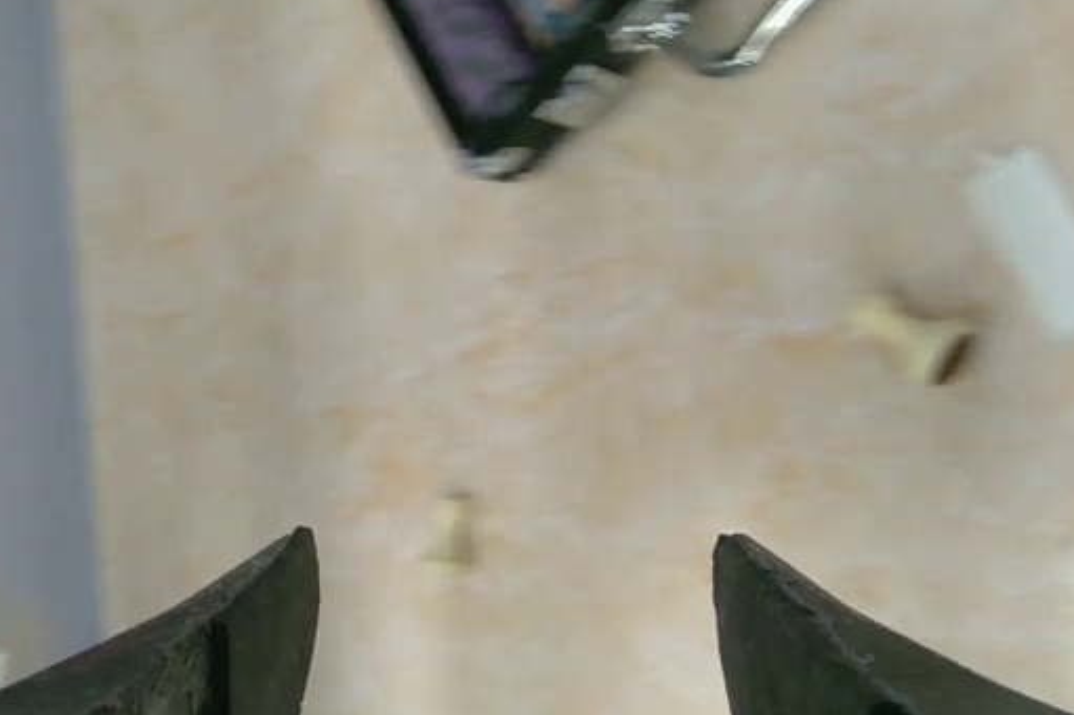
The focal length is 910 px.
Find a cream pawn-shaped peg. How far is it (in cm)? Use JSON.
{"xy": [930, 343], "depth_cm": 29.6}
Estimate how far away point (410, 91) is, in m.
0.464
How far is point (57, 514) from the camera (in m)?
0.746
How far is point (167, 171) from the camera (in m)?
0.621
